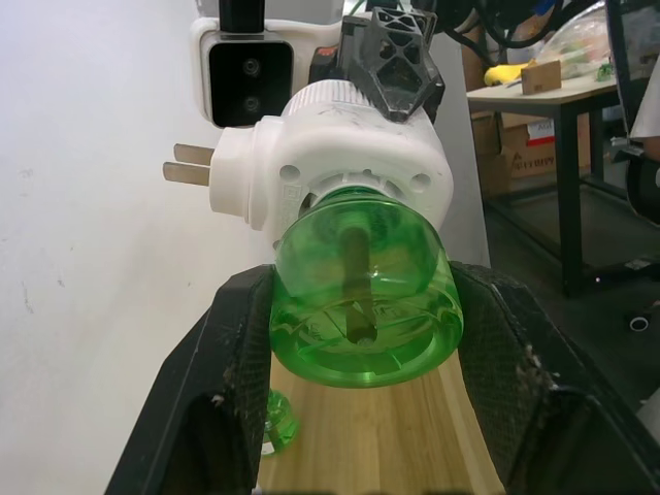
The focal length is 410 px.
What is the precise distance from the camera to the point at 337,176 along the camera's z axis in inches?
4.43

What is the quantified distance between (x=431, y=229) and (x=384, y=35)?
7.4 cm

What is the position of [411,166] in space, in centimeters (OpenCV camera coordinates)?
(2.3, -2.1, 11.1)

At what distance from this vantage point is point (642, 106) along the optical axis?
85.7cm

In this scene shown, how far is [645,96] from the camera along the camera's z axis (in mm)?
853

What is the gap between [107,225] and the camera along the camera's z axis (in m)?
0.337

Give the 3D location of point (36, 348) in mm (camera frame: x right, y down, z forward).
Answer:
(-179, 65, 248)

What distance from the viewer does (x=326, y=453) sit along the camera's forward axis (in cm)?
30.6

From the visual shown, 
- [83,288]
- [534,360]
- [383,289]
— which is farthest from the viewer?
[83,288]

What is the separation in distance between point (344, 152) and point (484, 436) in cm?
7.4

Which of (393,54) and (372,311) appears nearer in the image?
(372,311)

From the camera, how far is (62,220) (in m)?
0.290

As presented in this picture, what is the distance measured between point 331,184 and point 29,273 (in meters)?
0.240

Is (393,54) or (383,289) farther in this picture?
(393,54)

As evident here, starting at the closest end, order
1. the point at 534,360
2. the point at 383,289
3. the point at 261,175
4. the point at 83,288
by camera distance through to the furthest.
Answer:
1. the point at 534,360
2. the point at 383,289
3. the point at 261,175
4. the point at 83,288

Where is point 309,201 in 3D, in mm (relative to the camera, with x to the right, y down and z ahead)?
(-5, -12, 119)

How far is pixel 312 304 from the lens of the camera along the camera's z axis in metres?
0.084

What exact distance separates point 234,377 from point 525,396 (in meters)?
0.044

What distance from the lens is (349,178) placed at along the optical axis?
0.112m

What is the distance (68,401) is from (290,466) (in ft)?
0.525

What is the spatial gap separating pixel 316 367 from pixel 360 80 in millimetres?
86

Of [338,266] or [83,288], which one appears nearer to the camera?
[338,266]

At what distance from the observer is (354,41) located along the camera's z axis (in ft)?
0.518
